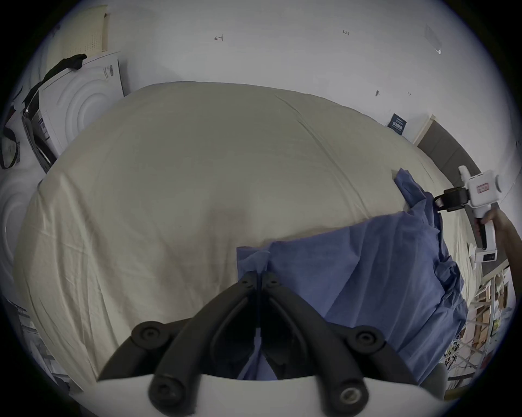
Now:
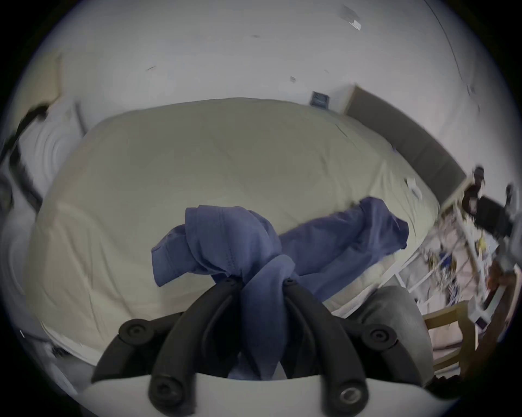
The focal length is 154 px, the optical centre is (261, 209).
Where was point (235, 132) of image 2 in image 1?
[342, 141]
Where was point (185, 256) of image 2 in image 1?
moved
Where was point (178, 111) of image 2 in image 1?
[251, 90]
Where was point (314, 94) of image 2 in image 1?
[394, 116]
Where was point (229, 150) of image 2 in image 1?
[347, 170]
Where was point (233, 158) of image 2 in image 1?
[358, 188]
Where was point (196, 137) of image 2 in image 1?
[292, 131]
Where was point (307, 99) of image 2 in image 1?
[387, 120]
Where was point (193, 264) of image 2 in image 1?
moved
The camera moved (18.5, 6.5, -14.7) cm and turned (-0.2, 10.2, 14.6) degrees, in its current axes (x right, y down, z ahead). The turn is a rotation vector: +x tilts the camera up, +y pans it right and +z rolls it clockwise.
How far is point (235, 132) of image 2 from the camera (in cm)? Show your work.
In image 1: (342, 141)
Lens distortion: too large to triangulate
Estimated depth ≈ 49.6 cm
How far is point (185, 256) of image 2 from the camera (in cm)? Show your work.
In image 1: it moved, so can't triangulate
Estimated depth ≈ 10.7 cm
